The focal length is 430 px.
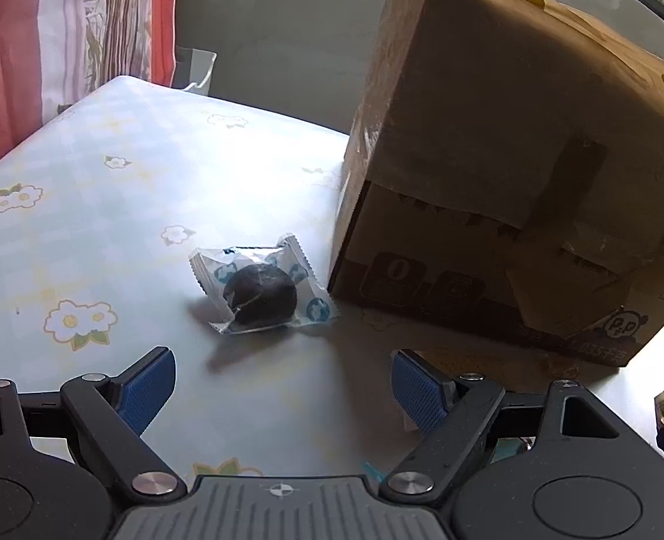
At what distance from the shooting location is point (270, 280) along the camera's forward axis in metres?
0.26

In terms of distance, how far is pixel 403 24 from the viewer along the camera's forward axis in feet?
0.67

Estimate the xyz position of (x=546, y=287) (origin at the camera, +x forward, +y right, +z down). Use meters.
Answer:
(0.254, 0.138, 0.012)

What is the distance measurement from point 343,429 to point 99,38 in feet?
1.83

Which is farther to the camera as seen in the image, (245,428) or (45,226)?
(45,226)

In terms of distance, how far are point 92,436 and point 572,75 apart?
0.771 ft

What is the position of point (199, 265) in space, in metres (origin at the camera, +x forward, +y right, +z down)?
(0.266, -0.084, -0.003)

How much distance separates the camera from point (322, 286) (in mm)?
311

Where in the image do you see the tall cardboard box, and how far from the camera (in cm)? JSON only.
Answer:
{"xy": [523, 162], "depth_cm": 21.6}

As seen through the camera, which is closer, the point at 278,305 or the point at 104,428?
the point at 104,428

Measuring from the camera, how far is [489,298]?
0.939 feet

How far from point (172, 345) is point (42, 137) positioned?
0.939 feet

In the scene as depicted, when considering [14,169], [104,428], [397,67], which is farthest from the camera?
[14,169]

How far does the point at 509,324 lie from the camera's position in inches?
11.91

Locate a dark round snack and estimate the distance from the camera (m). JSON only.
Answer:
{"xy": [261, 292], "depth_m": 0.257}

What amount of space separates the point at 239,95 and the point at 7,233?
52.77 inches

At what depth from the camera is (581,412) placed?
85 mm

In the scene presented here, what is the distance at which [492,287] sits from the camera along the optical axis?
27.8 cm

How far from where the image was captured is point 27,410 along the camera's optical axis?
78mm
